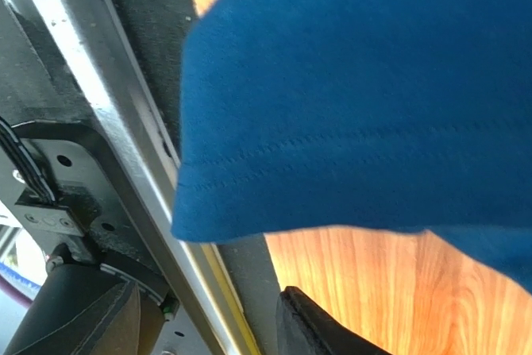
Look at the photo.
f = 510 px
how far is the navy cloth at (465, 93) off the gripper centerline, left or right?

Right by 6.1 cm

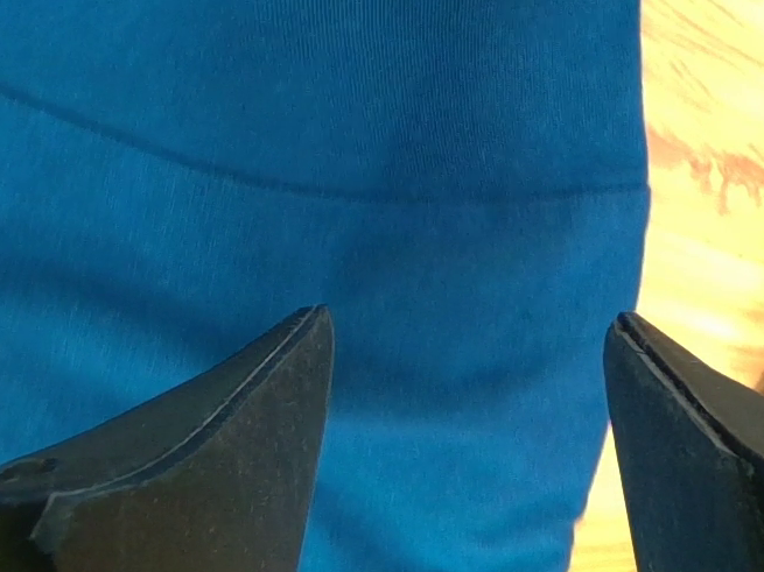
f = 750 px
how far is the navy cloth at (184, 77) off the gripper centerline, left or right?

Left by 5.2 cm

